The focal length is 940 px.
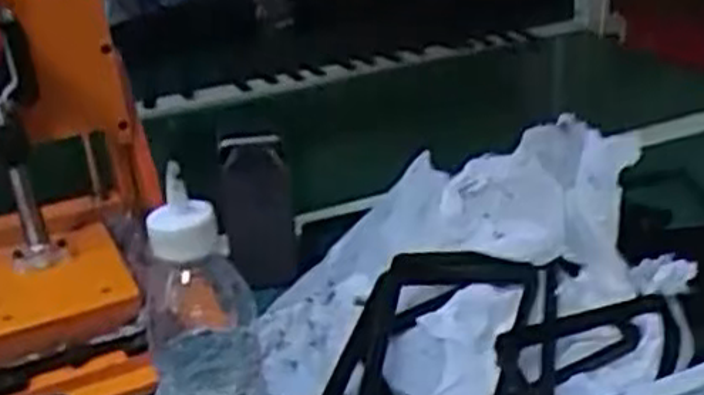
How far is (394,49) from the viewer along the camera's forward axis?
4.467 ft

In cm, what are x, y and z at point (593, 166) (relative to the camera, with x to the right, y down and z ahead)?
(15.3, -2.0, 58.1)

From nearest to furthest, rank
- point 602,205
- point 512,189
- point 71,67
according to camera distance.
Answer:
point 602,205 < point 512,189 < point 71,67

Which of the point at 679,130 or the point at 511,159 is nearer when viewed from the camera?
the point at 511,159

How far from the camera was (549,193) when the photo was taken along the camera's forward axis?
649 millimetres

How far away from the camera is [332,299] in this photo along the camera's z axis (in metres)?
0.684

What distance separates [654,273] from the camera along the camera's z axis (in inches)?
22.45

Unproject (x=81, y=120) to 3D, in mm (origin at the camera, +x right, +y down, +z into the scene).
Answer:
(-210, -60, 763)

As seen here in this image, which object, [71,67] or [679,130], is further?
[679,130]

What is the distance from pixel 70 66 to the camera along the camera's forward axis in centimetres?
73.1

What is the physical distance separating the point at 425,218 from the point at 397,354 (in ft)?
0.478

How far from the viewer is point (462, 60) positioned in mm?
1384

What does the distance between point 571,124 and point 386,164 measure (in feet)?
2.114

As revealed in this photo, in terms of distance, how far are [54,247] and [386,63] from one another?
2.443ft

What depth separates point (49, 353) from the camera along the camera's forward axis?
0.647m

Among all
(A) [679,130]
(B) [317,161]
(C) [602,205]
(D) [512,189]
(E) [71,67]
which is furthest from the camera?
(B) [317,161]

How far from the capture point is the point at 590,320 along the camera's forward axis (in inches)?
22.47

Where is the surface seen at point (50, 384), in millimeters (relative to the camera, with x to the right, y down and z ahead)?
(-198, 124, 642)

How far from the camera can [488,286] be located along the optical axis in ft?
2.085

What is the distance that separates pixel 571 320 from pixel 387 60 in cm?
84.5

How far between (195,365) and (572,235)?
0.266 metres

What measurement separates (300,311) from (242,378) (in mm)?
156

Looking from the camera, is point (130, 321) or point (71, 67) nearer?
point (130, 321)
